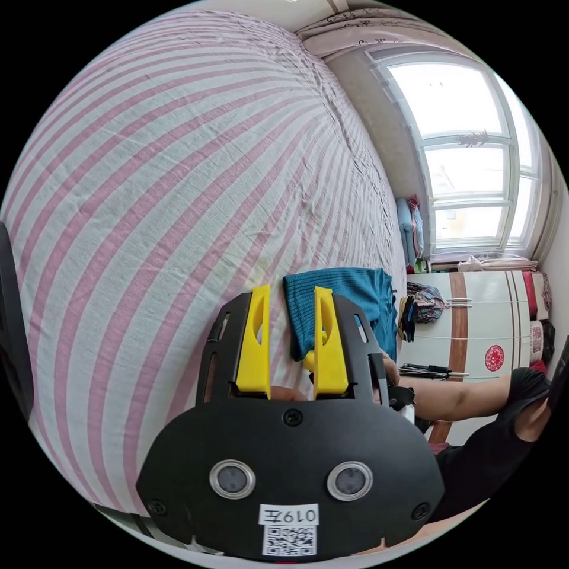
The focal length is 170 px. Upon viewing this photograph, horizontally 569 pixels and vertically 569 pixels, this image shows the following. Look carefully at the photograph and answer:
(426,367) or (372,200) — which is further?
(426,367)

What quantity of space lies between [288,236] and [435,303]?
2693 mm

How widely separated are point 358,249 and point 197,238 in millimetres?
459

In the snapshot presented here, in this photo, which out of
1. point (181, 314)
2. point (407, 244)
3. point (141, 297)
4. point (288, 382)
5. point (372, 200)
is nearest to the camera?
point (141, 297)

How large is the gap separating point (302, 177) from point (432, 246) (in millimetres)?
2964

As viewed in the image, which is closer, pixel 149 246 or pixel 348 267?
pixel 149 246

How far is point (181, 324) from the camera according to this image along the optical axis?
127 mm

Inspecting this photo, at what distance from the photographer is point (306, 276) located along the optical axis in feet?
0.87

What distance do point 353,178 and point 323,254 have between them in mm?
414

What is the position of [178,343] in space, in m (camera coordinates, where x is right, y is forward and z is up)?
(-0.095, 0.124, -0.049)

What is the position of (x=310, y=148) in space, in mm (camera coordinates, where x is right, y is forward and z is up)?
(50, 285, 302)

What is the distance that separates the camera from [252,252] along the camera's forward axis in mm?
186

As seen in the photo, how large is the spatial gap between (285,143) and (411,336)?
5.768ft

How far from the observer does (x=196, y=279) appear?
13.7 cm

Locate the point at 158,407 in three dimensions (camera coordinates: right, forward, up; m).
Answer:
(-0.118, 0.101, -0.110)

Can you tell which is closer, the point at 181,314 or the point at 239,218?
the point at 181,314

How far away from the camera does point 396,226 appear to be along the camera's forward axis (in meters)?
1.29

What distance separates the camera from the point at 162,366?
0.11 m

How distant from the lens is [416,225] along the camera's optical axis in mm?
1408

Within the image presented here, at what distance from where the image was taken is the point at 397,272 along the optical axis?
1.16 m

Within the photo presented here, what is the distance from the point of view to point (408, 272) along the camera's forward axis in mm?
2423

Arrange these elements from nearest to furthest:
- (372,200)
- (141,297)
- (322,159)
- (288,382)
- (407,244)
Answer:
(141,297), (288,382), (322,159), (372,200), (407,244)

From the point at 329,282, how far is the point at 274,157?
9.30 inches
